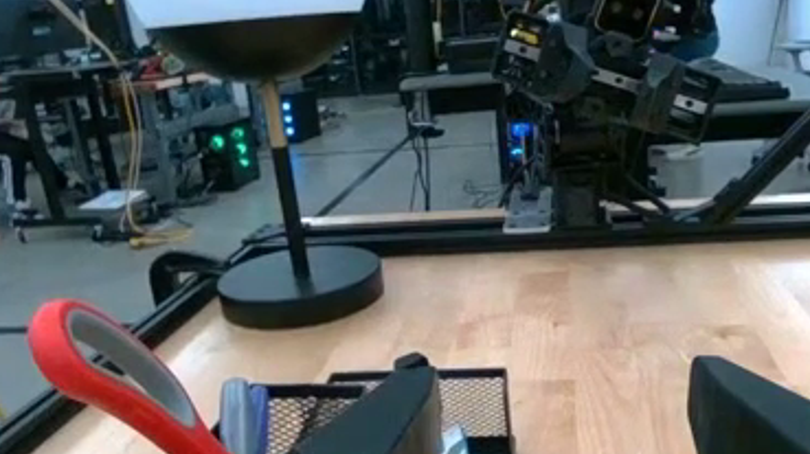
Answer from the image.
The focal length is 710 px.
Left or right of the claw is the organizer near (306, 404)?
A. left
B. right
A
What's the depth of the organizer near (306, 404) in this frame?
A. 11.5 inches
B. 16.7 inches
A
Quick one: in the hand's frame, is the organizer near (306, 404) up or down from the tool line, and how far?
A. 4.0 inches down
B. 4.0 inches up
A
